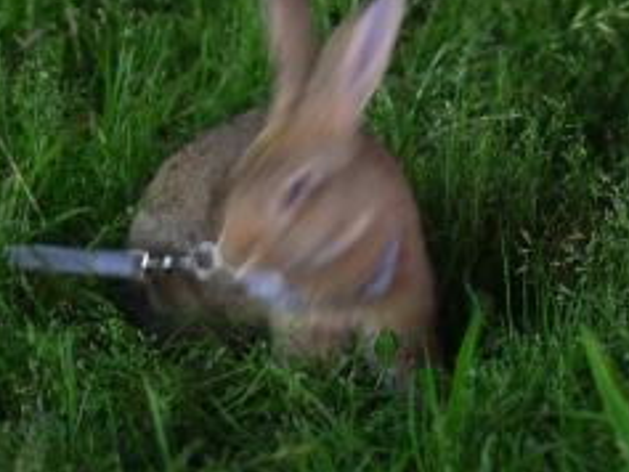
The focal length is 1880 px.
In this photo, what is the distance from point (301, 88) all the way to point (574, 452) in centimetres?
66

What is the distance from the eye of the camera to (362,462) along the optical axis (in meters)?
2.32

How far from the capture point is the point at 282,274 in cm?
246

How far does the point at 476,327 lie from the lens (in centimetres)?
248

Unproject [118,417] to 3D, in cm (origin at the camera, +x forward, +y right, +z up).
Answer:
(247, -26, -24)

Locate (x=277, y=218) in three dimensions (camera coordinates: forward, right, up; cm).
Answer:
(244, -5, 2)

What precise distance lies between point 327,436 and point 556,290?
20.7 inches

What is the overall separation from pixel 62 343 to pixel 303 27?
1.91 feet

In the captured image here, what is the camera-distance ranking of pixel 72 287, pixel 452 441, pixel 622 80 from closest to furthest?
pixel 452 441 < pixel 72 287 < pixel 622 80

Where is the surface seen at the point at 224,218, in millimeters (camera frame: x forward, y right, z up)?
(2507, -120, 23)

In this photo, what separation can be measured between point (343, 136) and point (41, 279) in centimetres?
52

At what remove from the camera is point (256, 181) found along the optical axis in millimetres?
2480

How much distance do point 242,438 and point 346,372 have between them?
0.18 metres

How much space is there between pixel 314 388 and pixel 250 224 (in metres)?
0.24

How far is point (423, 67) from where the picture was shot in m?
3.38

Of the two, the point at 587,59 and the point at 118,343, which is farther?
the point at 587,59

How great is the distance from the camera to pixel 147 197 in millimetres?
2833

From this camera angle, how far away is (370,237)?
8.20ft

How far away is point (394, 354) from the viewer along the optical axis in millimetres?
2508

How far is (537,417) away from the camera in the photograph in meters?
2.39

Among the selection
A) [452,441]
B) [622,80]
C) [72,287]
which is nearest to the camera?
[452,441]

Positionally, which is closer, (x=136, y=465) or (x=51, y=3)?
(x=136, y=465)
